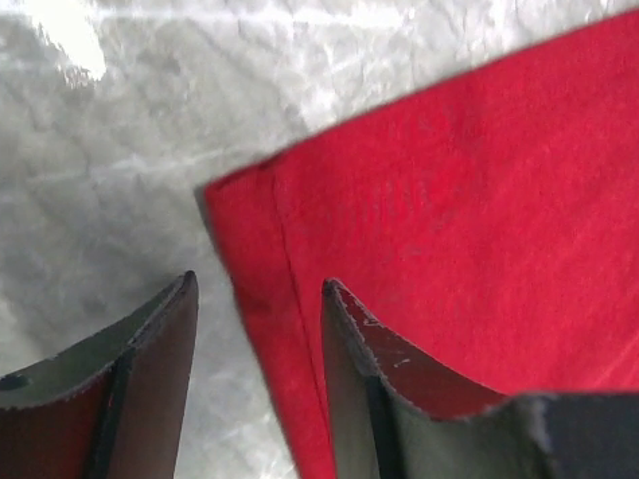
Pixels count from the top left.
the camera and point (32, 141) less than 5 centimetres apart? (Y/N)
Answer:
N
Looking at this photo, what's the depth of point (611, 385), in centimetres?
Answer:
32.1 centimetres
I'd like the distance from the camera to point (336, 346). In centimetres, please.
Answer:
11.4 centimetres
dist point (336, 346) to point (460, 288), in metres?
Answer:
0.118 metres
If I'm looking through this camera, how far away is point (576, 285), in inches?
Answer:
10.5 inches
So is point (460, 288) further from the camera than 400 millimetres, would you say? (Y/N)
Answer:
N
